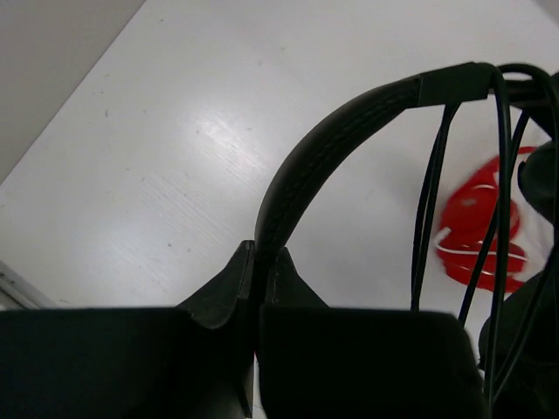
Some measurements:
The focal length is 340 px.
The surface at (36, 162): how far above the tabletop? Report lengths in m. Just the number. 0.000
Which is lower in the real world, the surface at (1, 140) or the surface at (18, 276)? surface at (18, 276)
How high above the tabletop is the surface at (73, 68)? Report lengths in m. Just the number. 0.023
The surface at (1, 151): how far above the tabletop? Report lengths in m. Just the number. 0.034
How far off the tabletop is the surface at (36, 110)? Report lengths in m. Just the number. 0.030
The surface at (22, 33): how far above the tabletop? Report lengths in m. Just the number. 0.103
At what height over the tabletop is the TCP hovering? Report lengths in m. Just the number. 0.293
